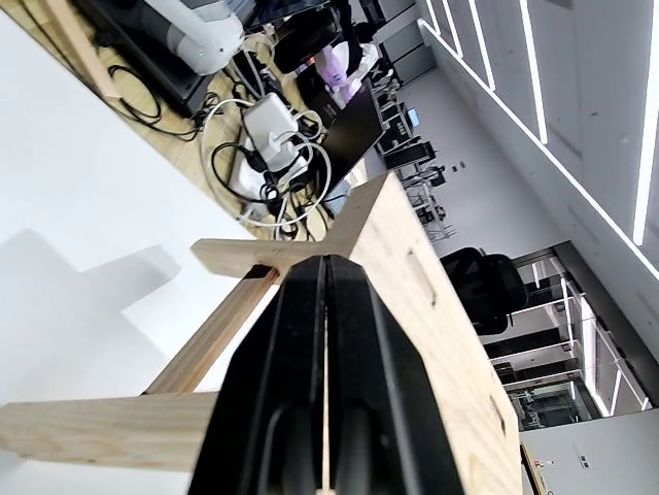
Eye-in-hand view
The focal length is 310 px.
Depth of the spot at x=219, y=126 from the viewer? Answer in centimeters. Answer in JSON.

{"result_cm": 54.6}

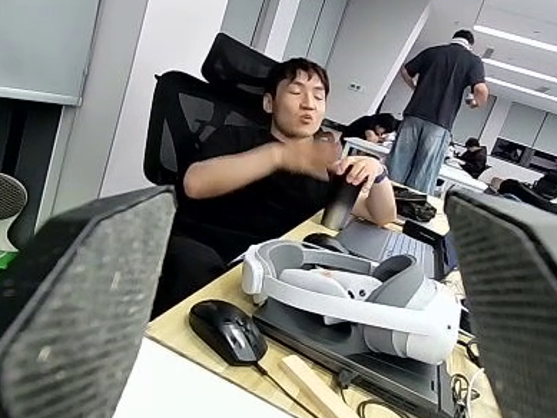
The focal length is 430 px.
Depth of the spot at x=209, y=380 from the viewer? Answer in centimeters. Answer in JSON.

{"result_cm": 44.7}

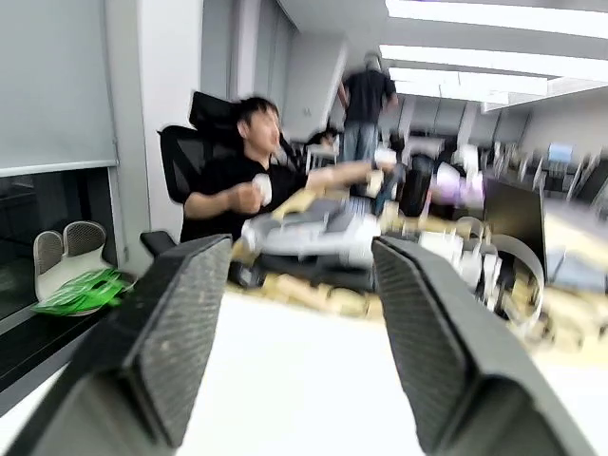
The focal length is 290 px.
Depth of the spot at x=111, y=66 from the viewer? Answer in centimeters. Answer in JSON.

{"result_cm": 119.4}

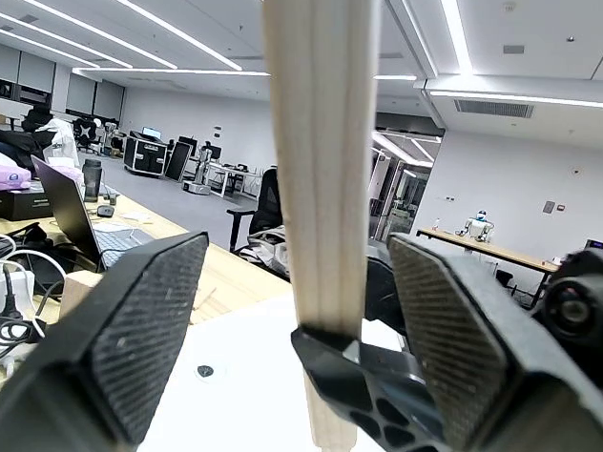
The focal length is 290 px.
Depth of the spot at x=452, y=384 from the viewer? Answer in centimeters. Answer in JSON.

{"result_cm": 6.2}

